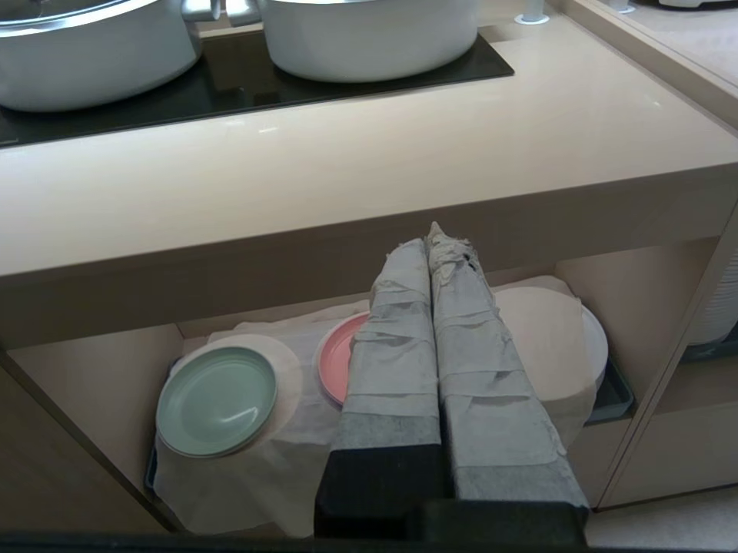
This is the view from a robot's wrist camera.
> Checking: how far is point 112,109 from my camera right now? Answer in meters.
0.689 m or so.
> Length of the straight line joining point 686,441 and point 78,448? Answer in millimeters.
Straight line: 985 mm.
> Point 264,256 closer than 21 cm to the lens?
No
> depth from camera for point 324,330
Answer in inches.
It's roughly 35.9 in from the lens.
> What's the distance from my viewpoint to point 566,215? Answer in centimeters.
Maybe 46.4 cm.
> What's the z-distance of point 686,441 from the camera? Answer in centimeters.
Looks like 87.1 cm.
